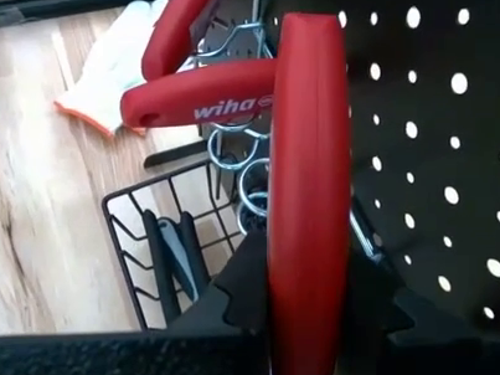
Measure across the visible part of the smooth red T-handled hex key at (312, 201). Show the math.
Real size: about 1.5 cm
Edges: (268, 201), (349, 201)
Size in pixels = 349 - 268 = 81 px
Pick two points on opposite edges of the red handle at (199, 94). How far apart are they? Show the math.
Real size: about 1.8 cm
Edges: (196, 68), (203, 121)
Size in pixels = sqrt((203 - 196)^2 + (121 - 68)^2) = 53 px
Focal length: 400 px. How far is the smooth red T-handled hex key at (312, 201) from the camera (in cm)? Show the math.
Distance from the camera = focal length * real size / size in pixels = 400 * 1.5 / 81 = 7.4 cm
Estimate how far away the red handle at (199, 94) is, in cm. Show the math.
Distance from the camera = focal length * real size / size in pixels = 400 * 1.8 / 53 = 13.6 cm
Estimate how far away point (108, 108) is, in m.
0.386
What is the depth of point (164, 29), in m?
0.153
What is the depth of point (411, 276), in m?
0.162
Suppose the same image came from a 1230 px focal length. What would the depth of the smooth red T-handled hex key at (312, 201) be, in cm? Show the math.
Distance from the camera = focal length * real size / size in pixels = 1230 * 1.5 / 81 = 22.8 cm
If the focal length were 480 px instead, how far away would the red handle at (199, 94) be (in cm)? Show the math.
Distance from the camera = focal length * real size / size in pixels = 480 * 1.8 / 53 = 16.3 cm
